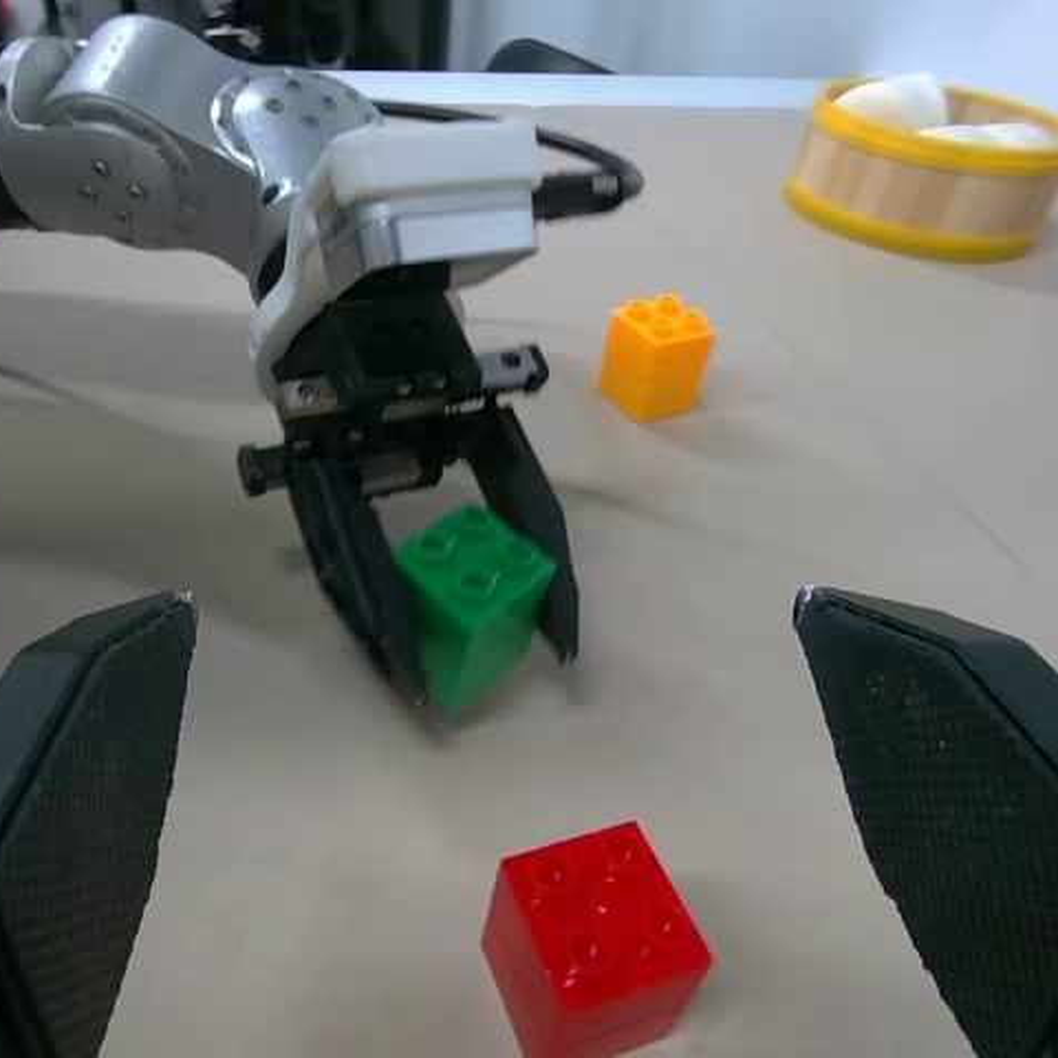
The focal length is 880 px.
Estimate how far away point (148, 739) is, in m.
0.085
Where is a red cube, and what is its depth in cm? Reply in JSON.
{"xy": [598, 957], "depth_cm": 16.5}
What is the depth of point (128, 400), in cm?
36.0
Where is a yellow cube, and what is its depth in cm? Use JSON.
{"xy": [662, 340], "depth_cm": 34.9}
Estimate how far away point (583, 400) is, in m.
0.380
